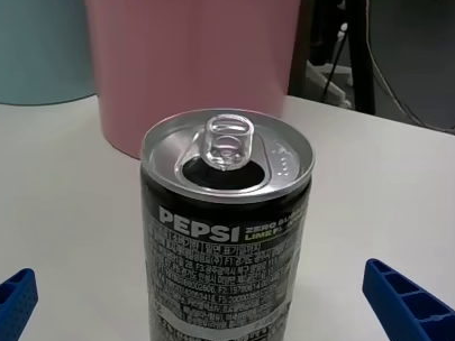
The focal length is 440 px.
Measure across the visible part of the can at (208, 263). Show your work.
Physical size ≈ 4.9 cm
Endpoints: (146, 263), (298, 263)
Apparent size = 298 - 146 = 152 px
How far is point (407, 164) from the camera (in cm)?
31.9
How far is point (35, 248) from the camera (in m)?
0.24
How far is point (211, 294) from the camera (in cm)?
12.9
